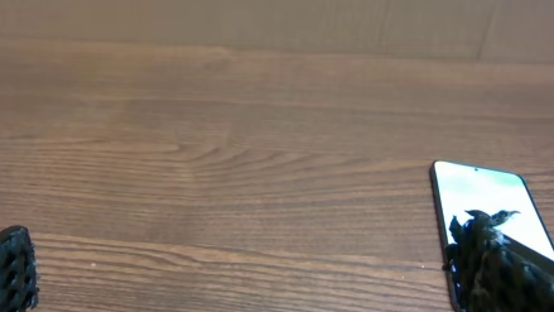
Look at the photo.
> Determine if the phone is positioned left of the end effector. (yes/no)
no
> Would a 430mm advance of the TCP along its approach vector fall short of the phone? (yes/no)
no
